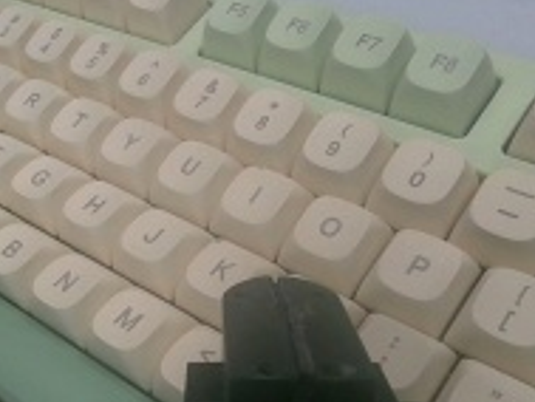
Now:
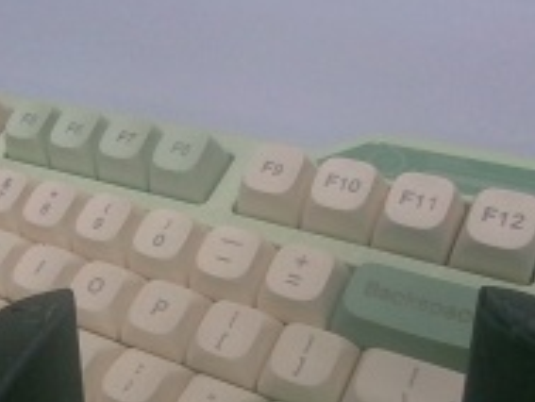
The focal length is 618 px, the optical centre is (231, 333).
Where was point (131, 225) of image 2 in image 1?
[379, 155]
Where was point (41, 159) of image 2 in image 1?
[245, 62]
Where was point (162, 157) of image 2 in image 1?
[420, 72]
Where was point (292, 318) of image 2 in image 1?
out of view
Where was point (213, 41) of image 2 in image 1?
out of view
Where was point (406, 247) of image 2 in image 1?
out of view
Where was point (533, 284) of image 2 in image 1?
out of view
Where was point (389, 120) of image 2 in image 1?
out of view
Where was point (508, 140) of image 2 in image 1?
out of view
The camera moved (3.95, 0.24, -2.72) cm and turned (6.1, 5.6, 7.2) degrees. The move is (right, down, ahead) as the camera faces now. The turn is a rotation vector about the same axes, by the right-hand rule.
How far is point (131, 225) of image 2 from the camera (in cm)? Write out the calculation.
In image 1: (379, 155)
Lens distortion: small
Without the rotation = (379, 155) rotated by (-6.1, -5.6, -7.2) degrees = (295, 214)
Disparity in x = 295 - 131 = 164 px
Pixels from centre = 295 - 231 = 64 px
Depth = (focal length * move right - pixels from centre * move ahead) / disparity = (618 * 3.95 - 64 * (-2.72)) / 164 = (2441.1 - (-174.08)) / 164 = 2615.18 / 164 = 15.9 cm
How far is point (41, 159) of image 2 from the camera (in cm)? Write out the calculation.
In image 1: (245, 62)
Lens distortion: small
Without the rotation = (245, 62) rotated by (-6.1, -5.6, -7.2) degrees = (156, 140)
Disparity in x = 156 - 41 = 115 px
Pixels from centre = 156 - 231 = -75 px
Depth = (focal length * move right - pixels from centre * move ahead) / disparity = (618 * 3.95 - (-75) * (-2.72)) / 115 = (2441.1 - 204) / 115 = 2237.1 / 115 = 19.5 cm
